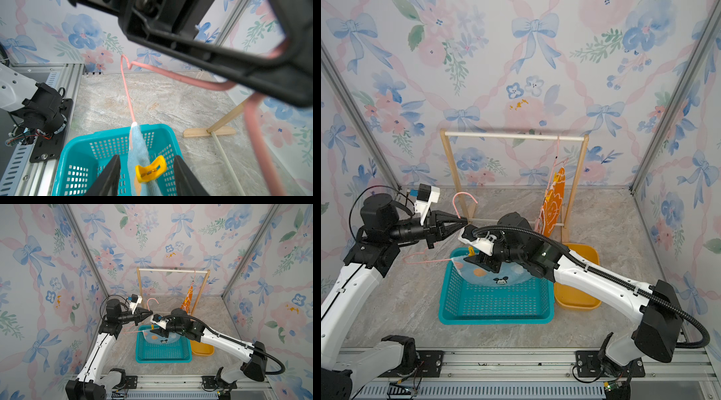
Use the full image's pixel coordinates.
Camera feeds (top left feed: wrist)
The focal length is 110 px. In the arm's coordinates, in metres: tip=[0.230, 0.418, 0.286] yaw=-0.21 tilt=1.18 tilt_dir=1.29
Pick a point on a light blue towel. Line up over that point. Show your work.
Light blue towel: pixel (137, 144)
Where the gripper would land: (133, 186)
Gap right in the picture ≈ -0.011 m (measured parallel to the ground, though from here the point appears right of the landing spot)
Gap up in the picture ≈ 0.025 m
Picture right, in the arm's axes = (cos(yaw), sin(yaw)) = (cos(-0.21), sin(-0.21)) = (0.978, -0.208)
Picture up, in the arm's axes = (-sin(yaw), cos(yaw)) = (0.208, 0.978)
Move = gap right · picture right + gap up · picture up = -0.011 · (0.978, -0.208) + 0.025 · (0.208, 0.978) = (-0.006, 0.027) m
New position = tip + move = (0.230, 0.418) + (-0.006, 0.027) = (0.224, 0.445) m
Length of the move = √((-0.006)² + 0.027²) = 0.028 m
Lined up to begin with (within 0.02 m)? 0.028 ≥ 0.02, so no
